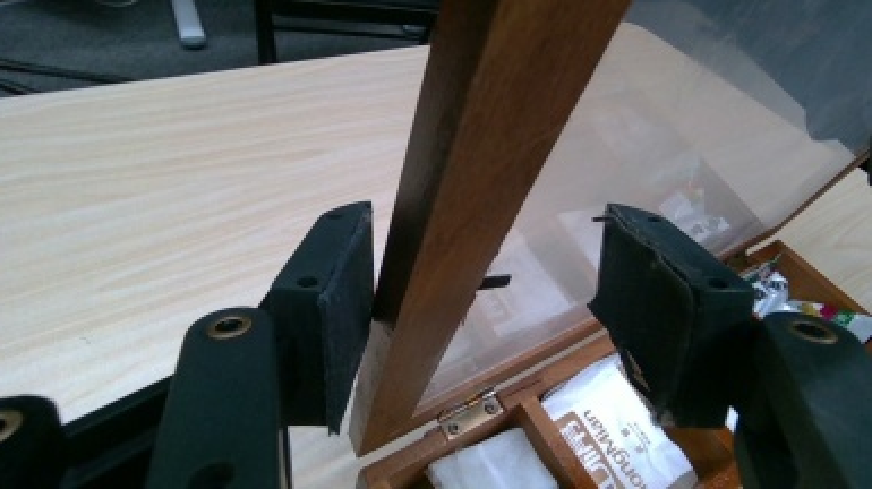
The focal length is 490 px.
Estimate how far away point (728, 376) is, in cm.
6.9
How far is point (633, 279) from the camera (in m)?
0.082
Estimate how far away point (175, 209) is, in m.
0.278
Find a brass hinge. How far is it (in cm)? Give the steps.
Location: (479, 408)
Edges: (443, 427), (498, 400)
Apparent size = √((498 − 443)² + (427 − 400)²) = 61 px
Real size ≈ 2.3 cm
Depth = focal length × real size / apparent size = 490 × 2.3 / 61 = 18.5 cm
